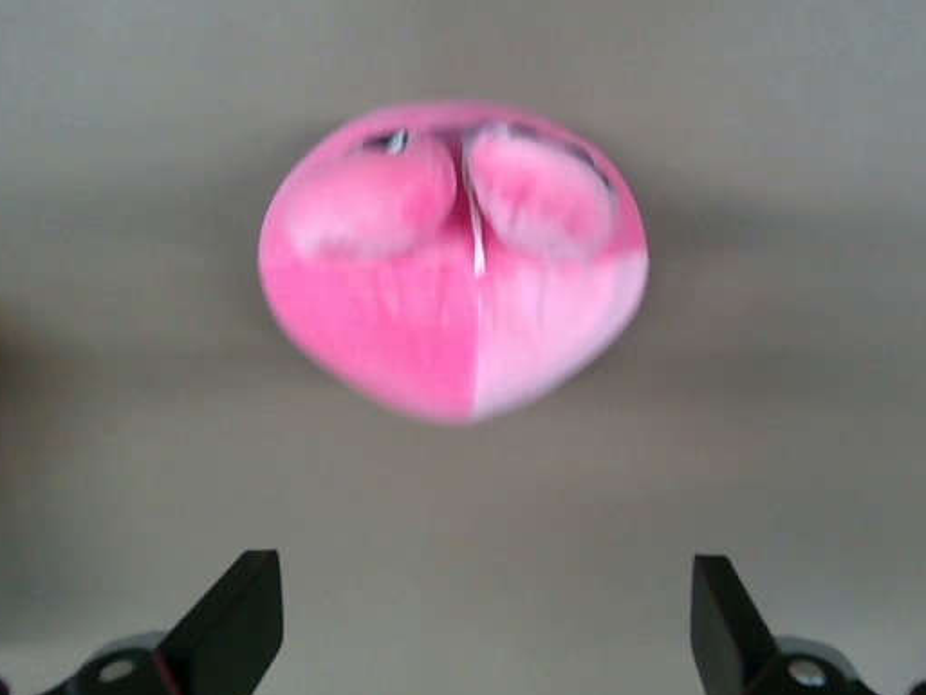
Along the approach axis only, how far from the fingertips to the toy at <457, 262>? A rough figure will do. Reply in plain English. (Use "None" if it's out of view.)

I'd say 10 cm.

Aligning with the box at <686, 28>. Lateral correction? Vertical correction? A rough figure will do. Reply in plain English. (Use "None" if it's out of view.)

None

